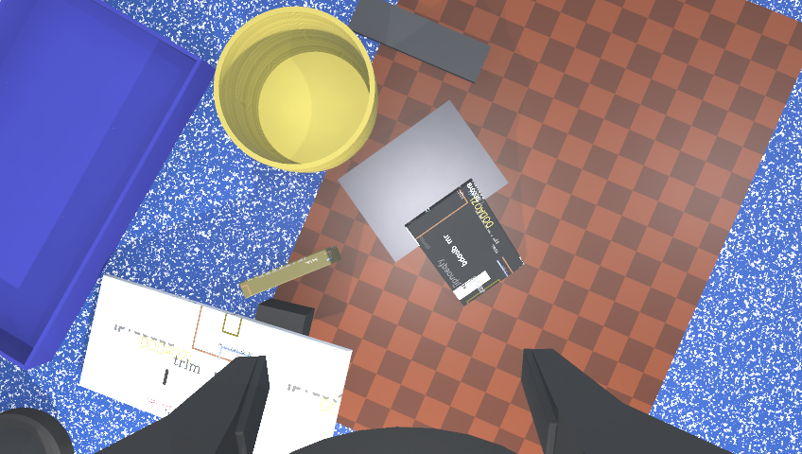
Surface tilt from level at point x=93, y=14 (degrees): 0 deg
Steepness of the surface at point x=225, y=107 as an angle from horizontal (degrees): 89 deg
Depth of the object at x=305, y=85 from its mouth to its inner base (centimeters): 8.0 centimeters
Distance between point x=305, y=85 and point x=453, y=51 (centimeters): 12.7 centimeters
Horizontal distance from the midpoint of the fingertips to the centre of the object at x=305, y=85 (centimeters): 16.2 centimeters
